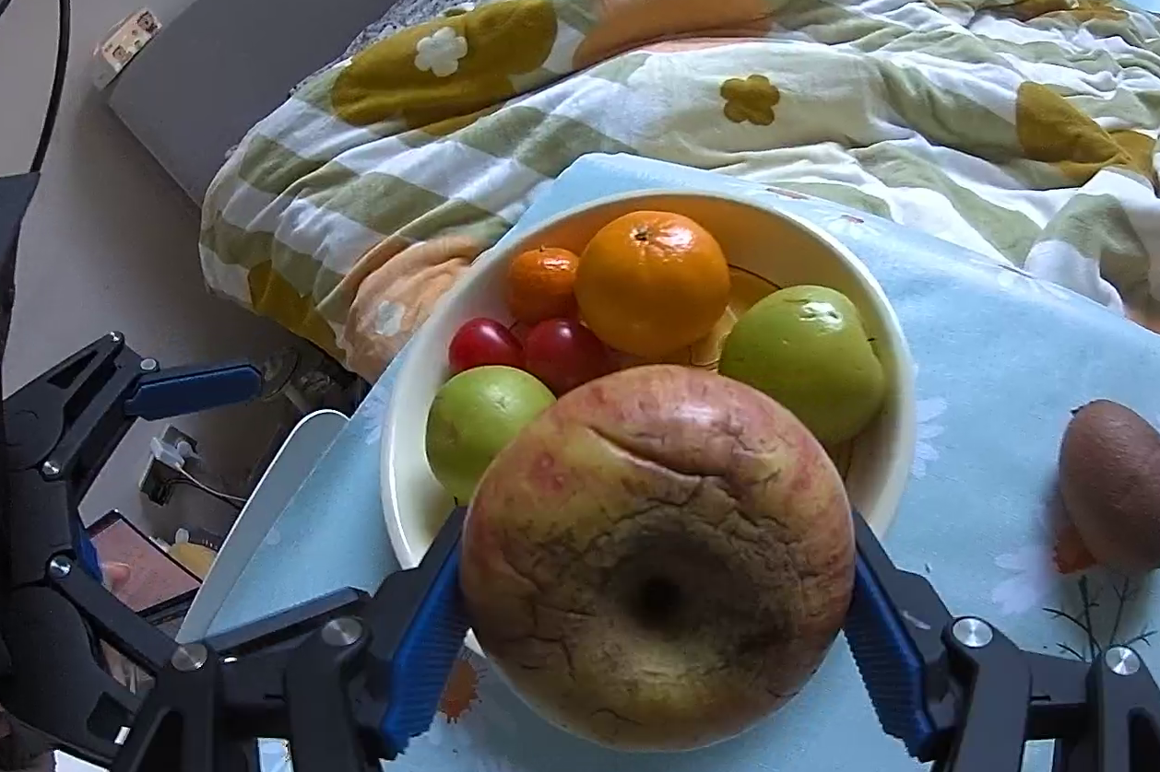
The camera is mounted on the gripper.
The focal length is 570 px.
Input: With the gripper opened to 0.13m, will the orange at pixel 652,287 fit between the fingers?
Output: Yes
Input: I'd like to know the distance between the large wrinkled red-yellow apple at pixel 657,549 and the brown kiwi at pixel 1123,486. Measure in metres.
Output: 0.160m
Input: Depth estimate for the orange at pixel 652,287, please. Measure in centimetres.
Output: 19.7cm
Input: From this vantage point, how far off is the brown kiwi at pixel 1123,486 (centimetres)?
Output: 13.3cm
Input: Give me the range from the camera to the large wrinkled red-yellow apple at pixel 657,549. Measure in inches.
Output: 3.2in
